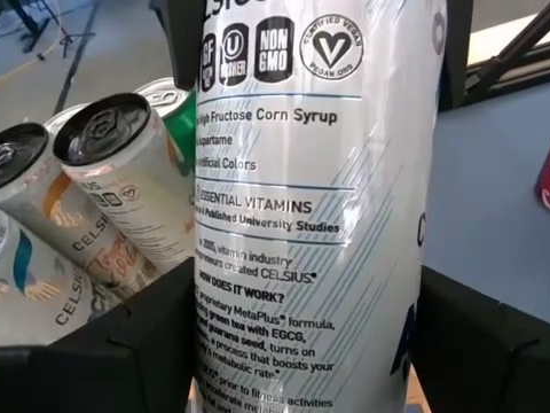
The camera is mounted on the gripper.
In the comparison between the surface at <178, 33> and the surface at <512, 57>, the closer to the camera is the surface at <178, 33>.
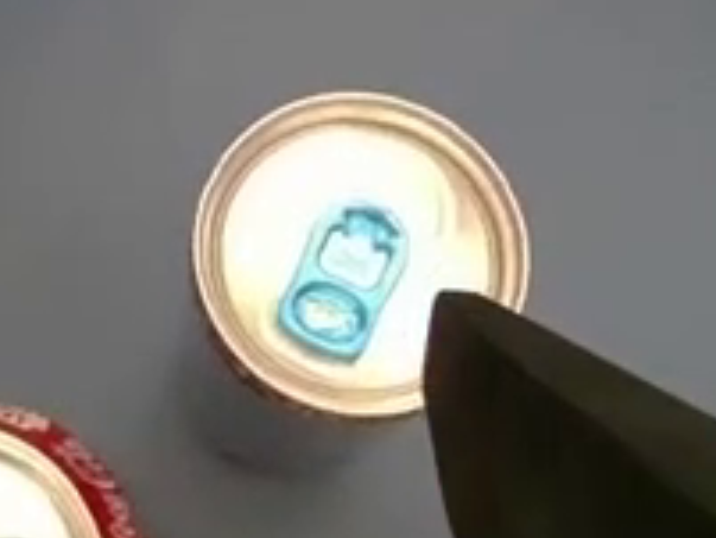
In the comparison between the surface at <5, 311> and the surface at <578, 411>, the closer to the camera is the surface at <578, 411>.
